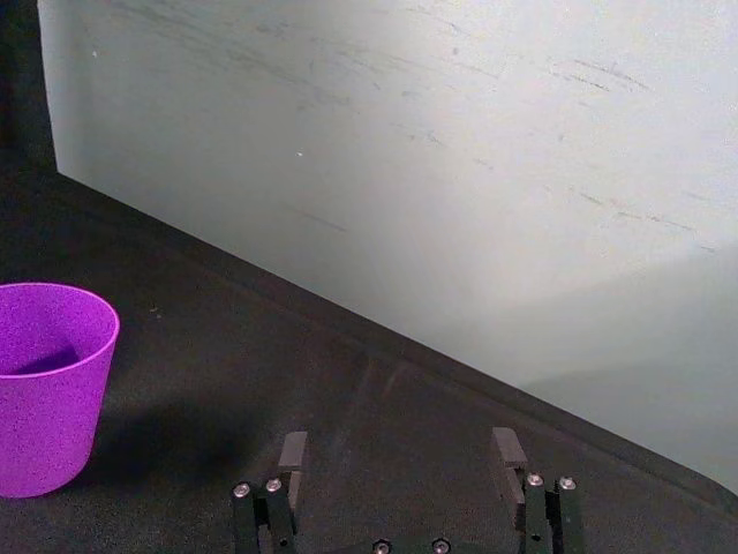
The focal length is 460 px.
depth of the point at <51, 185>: 467mm
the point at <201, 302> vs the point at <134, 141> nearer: the point at <201, 302>
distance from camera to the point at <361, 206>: 725mm
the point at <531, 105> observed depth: 599mm
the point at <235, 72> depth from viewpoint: 712mm
